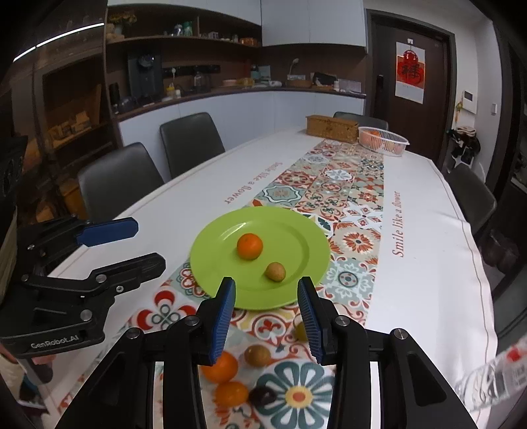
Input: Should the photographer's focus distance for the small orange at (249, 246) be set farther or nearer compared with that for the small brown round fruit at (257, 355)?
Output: farther
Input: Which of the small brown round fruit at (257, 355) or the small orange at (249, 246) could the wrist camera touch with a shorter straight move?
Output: the small brown round fruit
